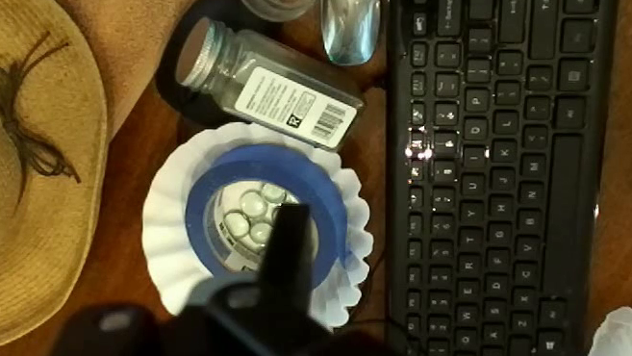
What's the z-distance of the spot at (x=613, y=346) from the camera? Measure in m.
0.458 metres

What depth would a depth sensor at the camera report for the spot at (x=137, y=70)? Measure in m.
0.483 metres

quick check: the spot at (x=538, y=56) or the spot at (x=270, y=206) closer to cam?
The spot at (x=538, y=56)

The spot at (x=583, y=161) — depth? Measure in m.
0.433 metres

How far apart, point to point, are the spot at (x=613, y=346) and the spot at (x=583, y=161)? Measure in m.
0.128 metres

